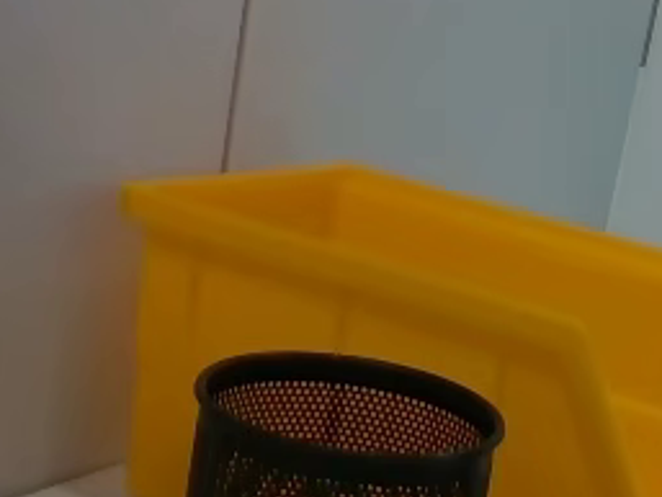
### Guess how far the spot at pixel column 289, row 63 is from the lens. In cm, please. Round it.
About 65cm

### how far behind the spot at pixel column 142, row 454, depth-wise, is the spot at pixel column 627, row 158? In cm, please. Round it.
About 39cm

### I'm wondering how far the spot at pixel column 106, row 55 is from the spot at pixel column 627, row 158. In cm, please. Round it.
About 49cm

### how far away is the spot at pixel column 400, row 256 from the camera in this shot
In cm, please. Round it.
About 65cm

